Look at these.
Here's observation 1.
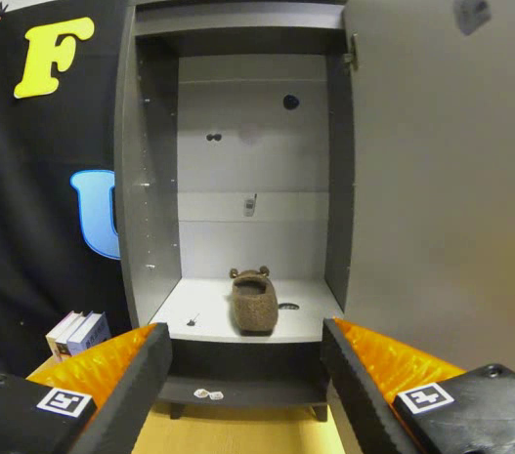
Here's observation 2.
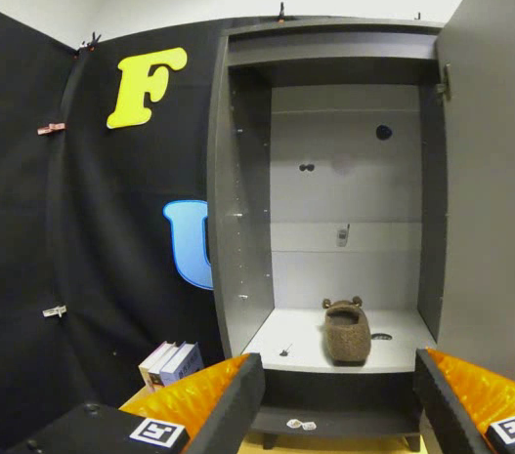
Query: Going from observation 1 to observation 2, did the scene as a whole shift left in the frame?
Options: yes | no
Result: no
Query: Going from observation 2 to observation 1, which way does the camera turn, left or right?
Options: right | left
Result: right
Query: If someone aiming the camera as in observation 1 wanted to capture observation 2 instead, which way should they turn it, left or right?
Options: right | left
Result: left
